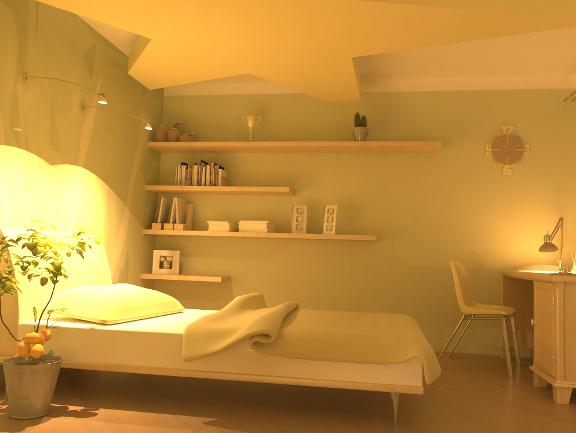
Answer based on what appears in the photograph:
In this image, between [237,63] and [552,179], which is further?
[552,179]

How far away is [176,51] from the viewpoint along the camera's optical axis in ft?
11.7

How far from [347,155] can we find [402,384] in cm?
269

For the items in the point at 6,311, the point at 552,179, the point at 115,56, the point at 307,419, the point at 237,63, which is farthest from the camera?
the point at 552,179

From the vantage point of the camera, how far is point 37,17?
3.20 metres

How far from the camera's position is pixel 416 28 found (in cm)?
307

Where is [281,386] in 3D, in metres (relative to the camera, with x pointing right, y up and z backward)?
(-0.04, -1.03, -3.14)

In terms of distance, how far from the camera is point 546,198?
444 cm

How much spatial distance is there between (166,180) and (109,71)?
1259 millimetres

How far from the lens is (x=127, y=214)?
173 inches

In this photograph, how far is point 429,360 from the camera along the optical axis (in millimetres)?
2333

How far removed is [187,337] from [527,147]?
135 inches

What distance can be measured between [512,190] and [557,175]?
15.3 inches

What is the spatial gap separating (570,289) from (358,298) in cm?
194

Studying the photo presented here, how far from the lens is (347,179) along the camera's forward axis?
4730 millimetres

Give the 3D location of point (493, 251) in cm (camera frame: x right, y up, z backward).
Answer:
(177, -31, -448)

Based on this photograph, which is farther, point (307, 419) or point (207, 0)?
point (207, 0)

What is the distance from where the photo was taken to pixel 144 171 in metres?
4.71

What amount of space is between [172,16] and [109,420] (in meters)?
2.20

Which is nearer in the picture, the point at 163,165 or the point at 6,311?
the point at 6,311

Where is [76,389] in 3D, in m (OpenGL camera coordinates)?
(-1.19, -0.97, -2.93)

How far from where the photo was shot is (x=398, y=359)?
237 cm

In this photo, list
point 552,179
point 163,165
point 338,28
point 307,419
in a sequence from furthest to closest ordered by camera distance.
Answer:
point 163,165, point 552,179, point 338,28, point 307,419
